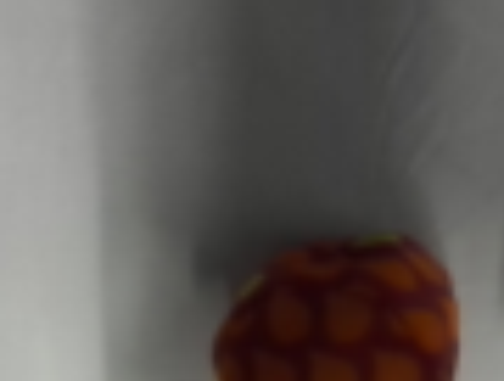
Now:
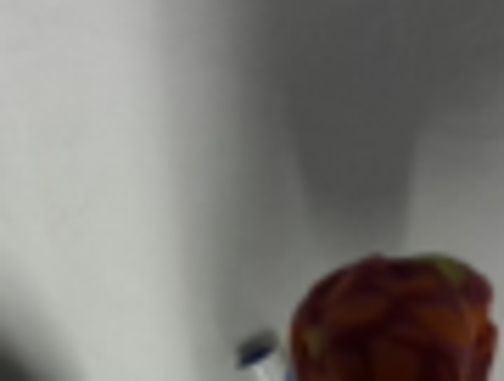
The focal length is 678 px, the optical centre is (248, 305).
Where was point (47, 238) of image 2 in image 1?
out of view
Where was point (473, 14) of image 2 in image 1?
[315, 79]
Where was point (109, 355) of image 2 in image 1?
out of view
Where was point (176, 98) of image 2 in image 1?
out of view
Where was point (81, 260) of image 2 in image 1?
out of view
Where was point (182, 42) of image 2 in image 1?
out of view
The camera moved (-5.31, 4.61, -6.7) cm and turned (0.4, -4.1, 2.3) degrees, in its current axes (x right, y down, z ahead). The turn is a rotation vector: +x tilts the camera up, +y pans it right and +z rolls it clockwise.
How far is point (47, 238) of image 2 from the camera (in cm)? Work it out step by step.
Match in image 1: out of view, so can't triangulate
Depth by eye ~ 27.3 cm
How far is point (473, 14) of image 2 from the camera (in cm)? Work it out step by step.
Match in image 1: (315, 79)
Lens distortion: small
With the camera's turn undone = (315, 79) rotated by (-0.4, 4.1, -2.3) degrees = (355, 79)
Disparity in x = 355 - 473 = -118 px
Pixels from centre = 355 - 248 = 107 px
Depth = (focal length * move right - pixels from centre * move ahead) / disparity = (678 * (-5.31) - 107 * (-6.7)) / (-118) = (-3600.18 - (-716.9)) / (-118) = -2883.28 / (-118) = 24.4 cm
